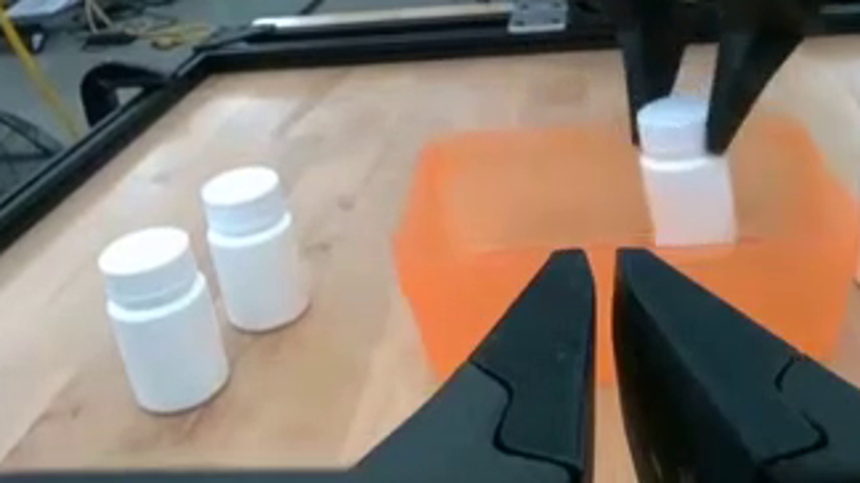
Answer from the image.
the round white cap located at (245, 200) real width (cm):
3.3
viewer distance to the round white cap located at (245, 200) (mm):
391
